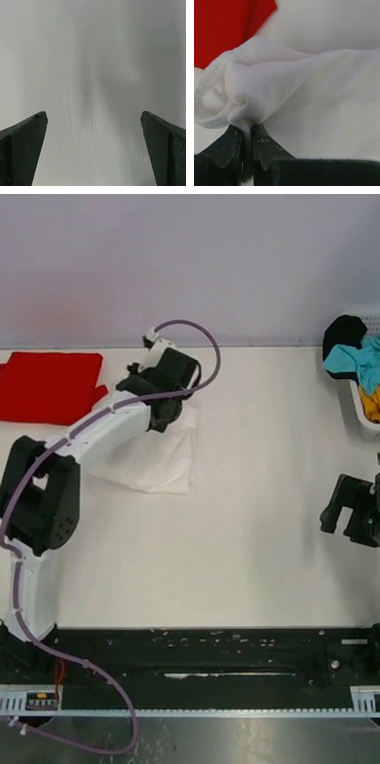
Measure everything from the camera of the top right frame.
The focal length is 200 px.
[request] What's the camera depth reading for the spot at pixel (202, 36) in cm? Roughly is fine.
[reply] 31 centimetres.
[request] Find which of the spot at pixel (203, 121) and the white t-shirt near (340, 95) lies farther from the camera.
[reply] The white t-shirt near (340, 95).
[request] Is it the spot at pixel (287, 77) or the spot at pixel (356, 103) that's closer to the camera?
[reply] The spot at pixel (287, 77).
